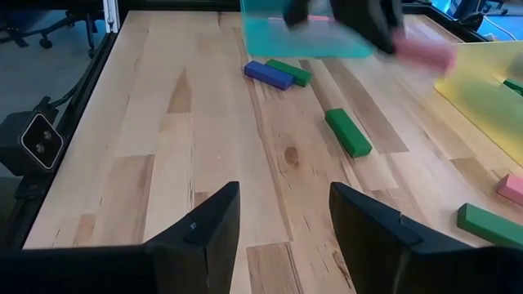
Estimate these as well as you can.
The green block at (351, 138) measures 2.9 cm across.
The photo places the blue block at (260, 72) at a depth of 40.4 cm.
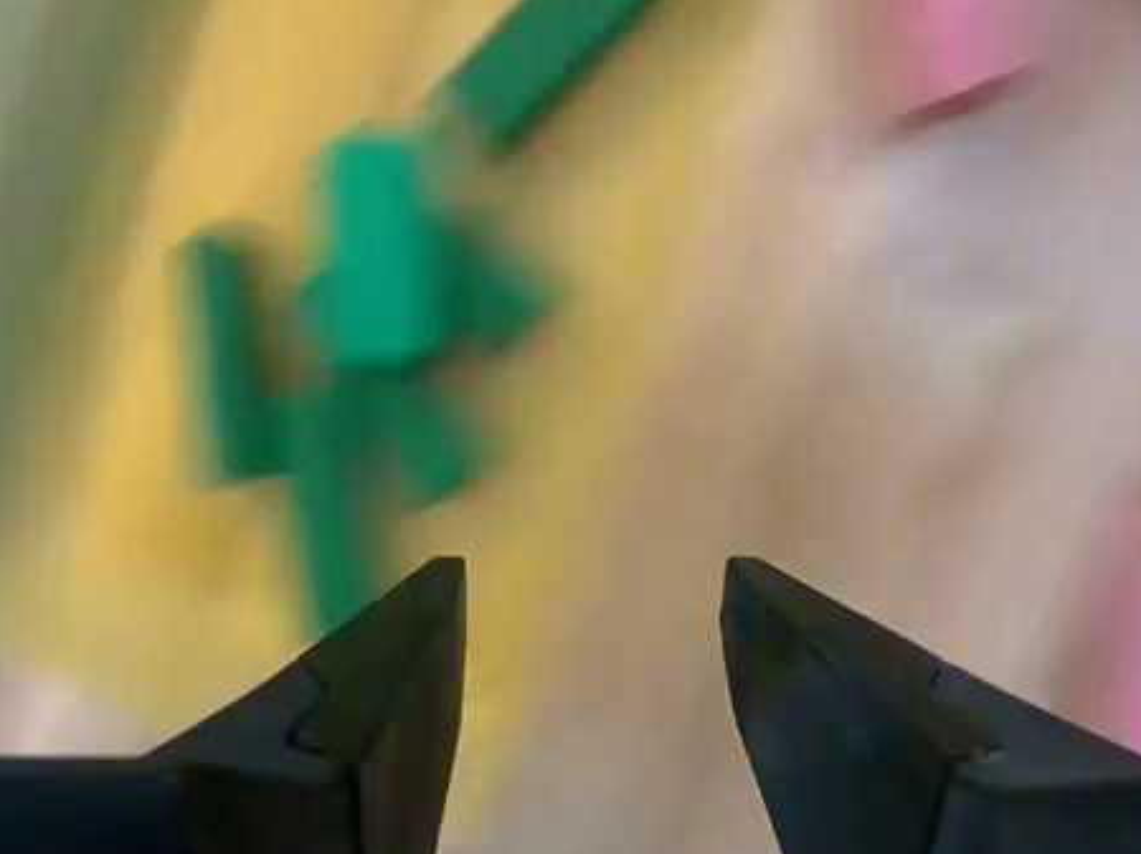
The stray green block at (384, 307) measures 3.1 cm across.
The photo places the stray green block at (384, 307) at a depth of 21.8 cm.
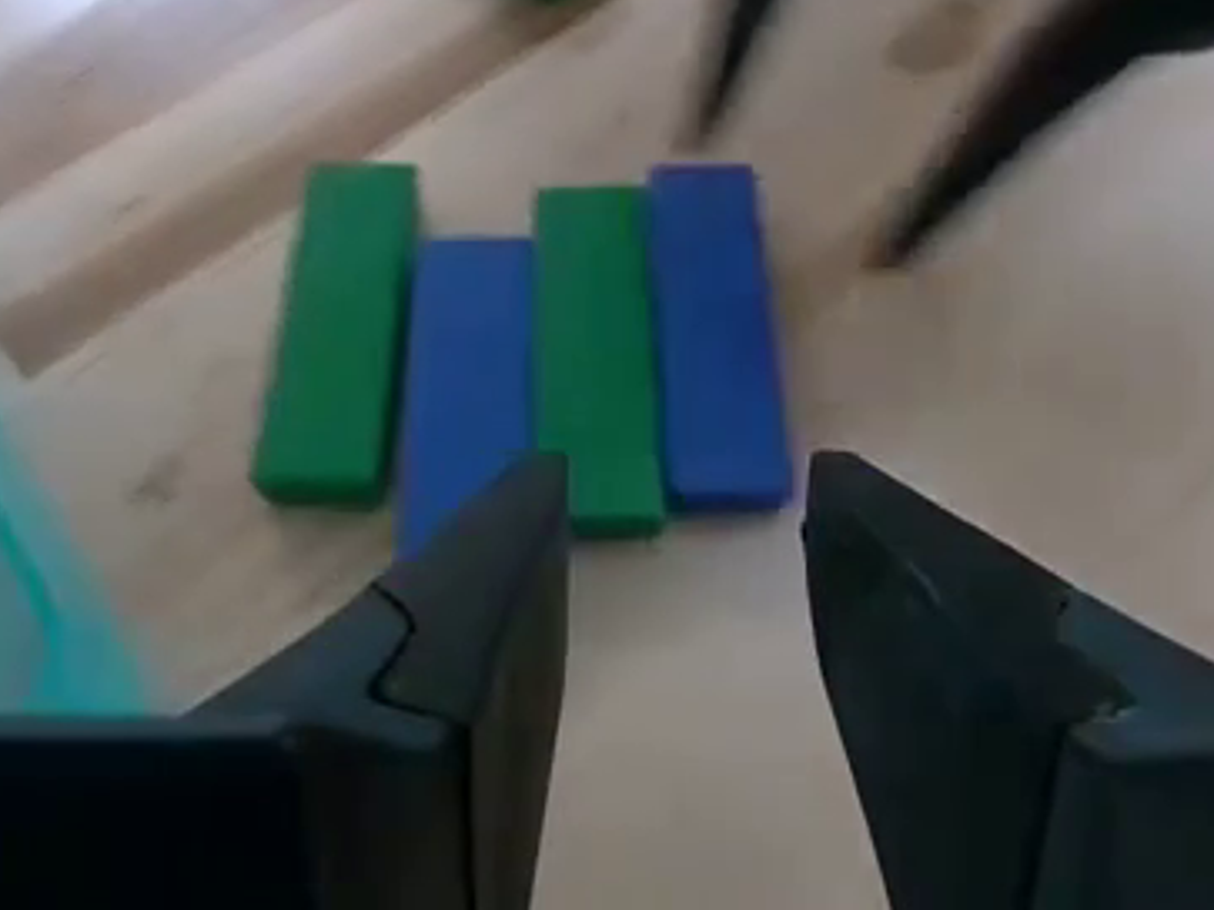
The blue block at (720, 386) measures 2.4 cm across.
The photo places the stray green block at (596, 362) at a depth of 21.9 cm.
